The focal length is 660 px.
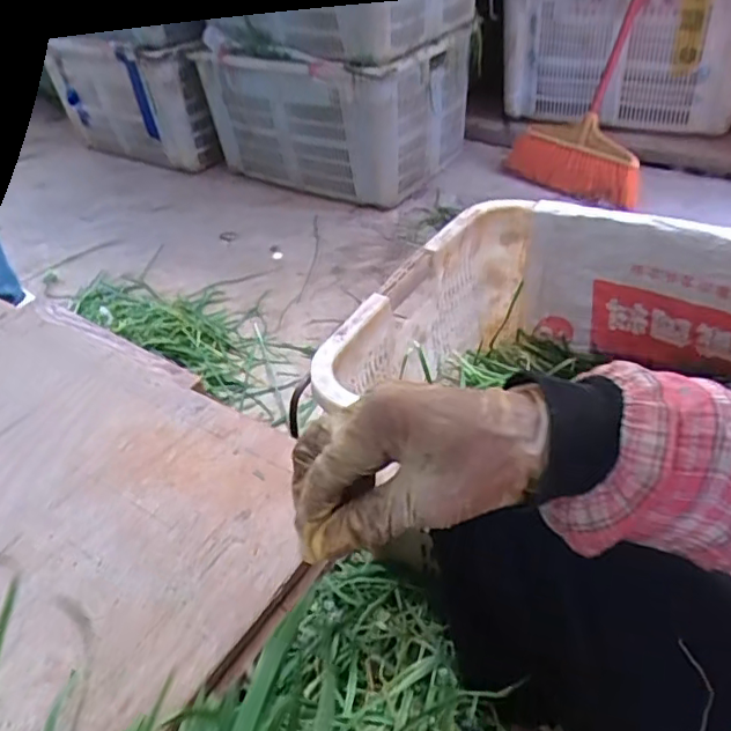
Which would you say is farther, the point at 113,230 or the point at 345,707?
the point at 113,230

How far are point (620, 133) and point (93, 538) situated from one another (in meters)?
1.578

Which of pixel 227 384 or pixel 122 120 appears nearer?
pixel 227 384

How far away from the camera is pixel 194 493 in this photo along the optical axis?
1.699 feet

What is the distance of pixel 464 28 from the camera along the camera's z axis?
4.812ft

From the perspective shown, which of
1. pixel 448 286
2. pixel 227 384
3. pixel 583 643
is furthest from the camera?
pixel 227 384

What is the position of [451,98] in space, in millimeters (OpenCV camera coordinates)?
(208, -645, 1594)

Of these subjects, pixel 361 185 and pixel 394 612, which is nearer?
pixel 394 612

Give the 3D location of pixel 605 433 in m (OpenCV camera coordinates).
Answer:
(0.103, 0.029, 0.282)

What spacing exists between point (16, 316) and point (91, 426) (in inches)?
8.36

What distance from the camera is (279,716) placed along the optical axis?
297 mm

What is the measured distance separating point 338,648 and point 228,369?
0.651 meters

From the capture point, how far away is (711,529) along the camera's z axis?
0.312 m

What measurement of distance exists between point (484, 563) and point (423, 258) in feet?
1.462

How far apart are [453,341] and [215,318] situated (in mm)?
591

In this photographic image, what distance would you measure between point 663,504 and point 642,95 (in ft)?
5.469

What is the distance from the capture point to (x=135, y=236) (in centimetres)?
165.1

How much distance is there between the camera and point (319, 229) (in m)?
1.584

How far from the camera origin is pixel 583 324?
3.112 feet

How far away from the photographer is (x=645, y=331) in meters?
0.893

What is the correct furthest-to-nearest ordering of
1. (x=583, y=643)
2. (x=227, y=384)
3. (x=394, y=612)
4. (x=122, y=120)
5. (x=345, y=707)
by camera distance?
1. (x=122, y=120)
2. (x=227, y=384)
3. (x=394, y=612)
4. (x=345, y=707)
5. (x=583, y=643)

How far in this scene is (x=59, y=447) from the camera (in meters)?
0.570

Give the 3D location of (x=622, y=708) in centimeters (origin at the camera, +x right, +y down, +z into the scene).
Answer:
(18.1, 24.1, 46.3)
